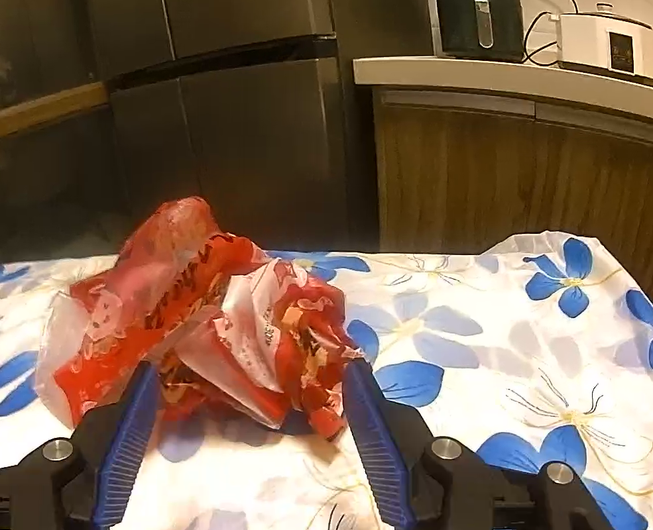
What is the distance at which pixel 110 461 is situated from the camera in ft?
0.225

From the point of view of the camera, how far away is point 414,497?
6.9 centimetres

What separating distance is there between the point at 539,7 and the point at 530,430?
1190mm

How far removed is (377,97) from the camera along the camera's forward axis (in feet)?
2.482

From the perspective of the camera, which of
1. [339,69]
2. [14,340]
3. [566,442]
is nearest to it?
[566,442]

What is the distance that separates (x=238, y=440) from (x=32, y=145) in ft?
3.688

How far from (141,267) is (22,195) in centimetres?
107.1

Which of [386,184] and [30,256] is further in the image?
[30,256]

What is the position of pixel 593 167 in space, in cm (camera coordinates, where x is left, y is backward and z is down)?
(-47.6, -59.3, -16.7)

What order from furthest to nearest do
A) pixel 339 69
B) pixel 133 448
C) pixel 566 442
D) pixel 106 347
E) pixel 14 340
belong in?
pixel 339 69, pixel 14 340, pixel 566 442, pixel 106 347, pixel 133 448

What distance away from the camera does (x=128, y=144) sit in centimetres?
103.3

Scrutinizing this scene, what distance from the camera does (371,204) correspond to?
88.1 cm

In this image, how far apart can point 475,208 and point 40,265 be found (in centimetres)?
72.6

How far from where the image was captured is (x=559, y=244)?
14.57 inches

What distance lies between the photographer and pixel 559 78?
54.8 centimetres

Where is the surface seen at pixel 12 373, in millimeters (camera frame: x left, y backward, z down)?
(215, -217, 78)

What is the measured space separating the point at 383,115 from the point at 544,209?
0.357 m

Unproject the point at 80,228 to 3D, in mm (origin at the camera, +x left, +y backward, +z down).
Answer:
(757, -1107, -120)

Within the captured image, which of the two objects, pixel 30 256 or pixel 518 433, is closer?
pixel 518 433

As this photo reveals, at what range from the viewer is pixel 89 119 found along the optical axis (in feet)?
3.382

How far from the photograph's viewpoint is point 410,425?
0.089 m

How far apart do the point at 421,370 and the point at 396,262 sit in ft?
0.476

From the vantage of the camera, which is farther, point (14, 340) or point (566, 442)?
point (14, 340)
